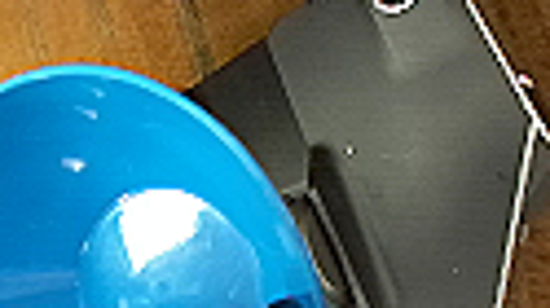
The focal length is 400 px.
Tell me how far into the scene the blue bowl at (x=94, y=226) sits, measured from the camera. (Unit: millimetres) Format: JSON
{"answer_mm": 183}
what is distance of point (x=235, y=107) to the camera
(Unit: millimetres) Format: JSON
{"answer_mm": 619}
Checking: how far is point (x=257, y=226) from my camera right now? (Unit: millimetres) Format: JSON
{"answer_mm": 143}
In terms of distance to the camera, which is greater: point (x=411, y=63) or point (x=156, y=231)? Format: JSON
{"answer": "point (x=411, y=63)"}
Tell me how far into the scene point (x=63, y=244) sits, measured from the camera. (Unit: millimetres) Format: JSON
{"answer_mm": 176}
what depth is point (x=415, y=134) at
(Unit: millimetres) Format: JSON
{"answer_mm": 448}
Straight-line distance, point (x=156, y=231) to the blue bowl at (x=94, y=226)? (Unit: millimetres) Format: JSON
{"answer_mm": 32}
